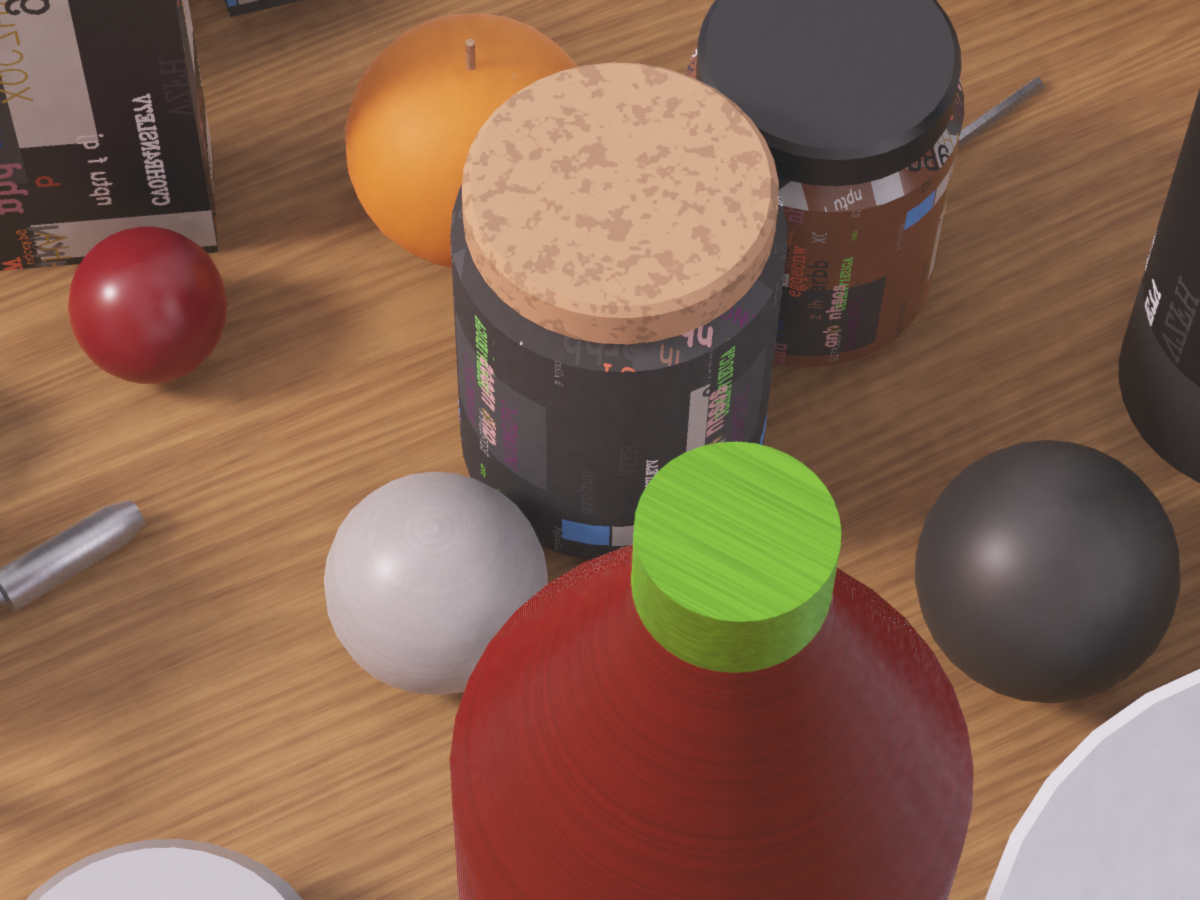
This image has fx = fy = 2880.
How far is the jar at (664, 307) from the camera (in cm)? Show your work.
Physical size ≈ 8.1 cm
Edge pixels: (454, 318), (780, 302)
Apparent size = √((780 − 454)² + (318 − 302)²) = 326 px
Depth = focal length × physical size / apparent size = 2880 × 8.1 / 326 = 71.6 cm
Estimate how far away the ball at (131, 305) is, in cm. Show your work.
Physical size ≈ 4.2 cm
Edge pixels: (68, 305), (226, 305)
Apparent size = 226 − 68 = 158 px
Depth = focal length × physical size / apparent size = 2880 × 4.2 / 158 = 76.6 cm
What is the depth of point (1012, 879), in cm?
65.8
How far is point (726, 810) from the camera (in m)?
0.440
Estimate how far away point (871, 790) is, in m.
0.452
